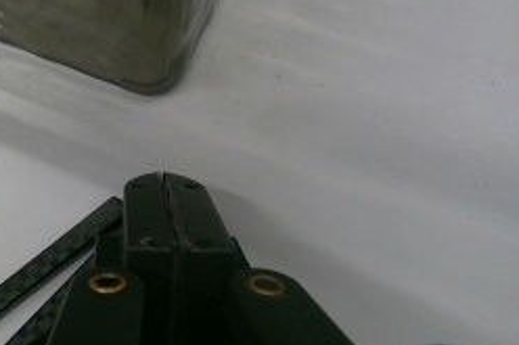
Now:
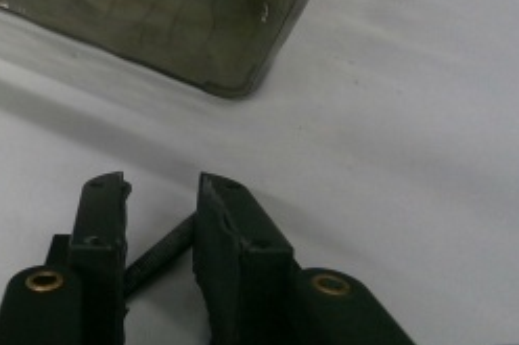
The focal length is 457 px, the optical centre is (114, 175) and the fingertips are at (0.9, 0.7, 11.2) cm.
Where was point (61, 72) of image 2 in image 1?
out of view
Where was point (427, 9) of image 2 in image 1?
[357, 1]
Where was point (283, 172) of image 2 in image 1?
[198, 167]
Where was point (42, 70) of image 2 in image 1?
out of view
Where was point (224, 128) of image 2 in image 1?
[141, 124]
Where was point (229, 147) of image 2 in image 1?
[144, 143]
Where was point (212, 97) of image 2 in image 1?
[128, 93]
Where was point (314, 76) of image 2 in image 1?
[235, 70]
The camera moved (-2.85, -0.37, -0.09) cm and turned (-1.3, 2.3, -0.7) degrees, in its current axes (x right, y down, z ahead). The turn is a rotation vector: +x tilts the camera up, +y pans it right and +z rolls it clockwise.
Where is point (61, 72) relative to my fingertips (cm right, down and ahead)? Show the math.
Match in image 1: out of view, so can't triangulate
Depth by eye: about 13.5 cm
Right of the camera = (x - centre x) * depth / focal length = (61 - 114) * 13.5 / 457 = -1.6 cm
Down from the camera = (y - centre y) * depth / focal length = (72 - 175) * 13.5 / 457 = -3.0 cm
Offset = (right, down, depth) - fingertips = (-1.6, -3.0, 13.5) - (0.9, 0.7, 11.2) = (-2.5, -3.7, 2.3) cm
Would the fingertips close on that exact spot? no
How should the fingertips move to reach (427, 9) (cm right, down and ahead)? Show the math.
Match in image 1: (357, 1)
Lens distortion: small
Corrected for the turn = (357, 1) rotated by (1.3, -2.3, 0.7) degrees = (338, -4)
Shift in x = 338 - 427 = -89 px
Pixels from centre = 338 - 114 = 224 px
Depth = (focal length * move right - pixels from centre * move ahead) / shift = (457 * (-2.85) - 224 * (-0.09)) / (-89) = (-1302.45 - (-20.16)) / (-89) = -1282.29 / (-89) = 14.4 cm
Right of the camera: about 10.0 cm
Down from the camera: about -5.3 cm
Offset = (right, down, depth) - fingertips = (10.0, -5.3, 14.4) - (0.9, 0.7, 11.2) = (9.1, -6.0, 3.2) cm
Would the fingertips close on that exact spot? no
